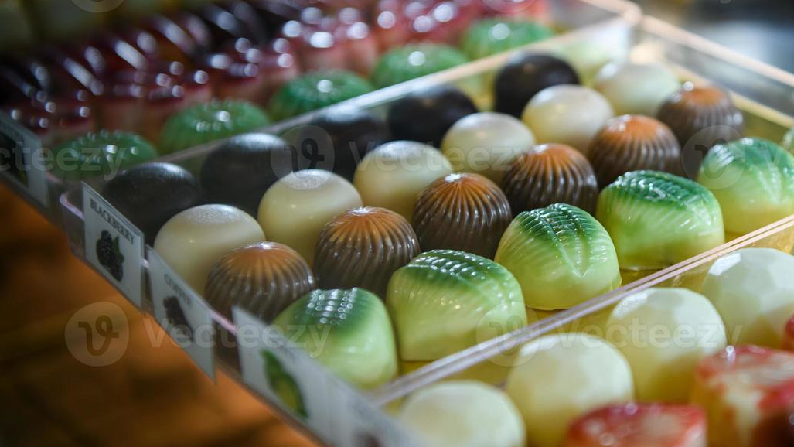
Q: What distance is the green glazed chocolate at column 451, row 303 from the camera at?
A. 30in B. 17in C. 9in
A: B
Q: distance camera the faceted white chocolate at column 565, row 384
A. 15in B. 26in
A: A
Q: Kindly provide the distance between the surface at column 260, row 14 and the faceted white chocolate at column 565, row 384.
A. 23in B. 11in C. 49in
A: B
